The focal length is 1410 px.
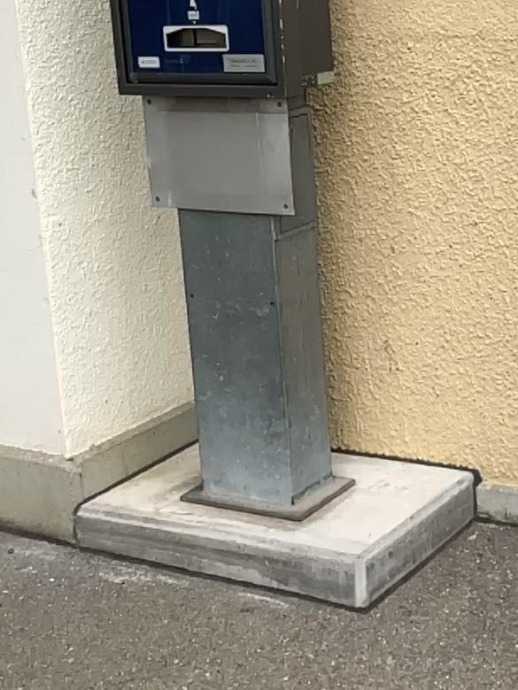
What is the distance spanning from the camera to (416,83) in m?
3.29

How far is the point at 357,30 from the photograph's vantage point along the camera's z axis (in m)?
3.34

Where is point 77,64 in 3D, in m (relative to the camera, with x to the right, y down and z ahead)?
(-0.43, -0.67, 3.36)

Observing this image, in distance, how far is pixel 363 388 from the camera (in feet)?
11.8

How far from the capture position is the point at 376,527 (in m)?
3.23

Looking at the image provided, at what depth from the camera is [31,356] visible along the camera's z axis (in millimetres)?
3468

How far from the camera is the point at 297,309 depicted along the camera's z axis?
138 inches

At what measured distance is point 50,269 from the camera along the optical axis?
3419 mm

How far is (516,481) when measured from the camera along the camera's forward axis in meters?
3.43

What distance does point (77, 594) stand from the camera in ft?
10.8
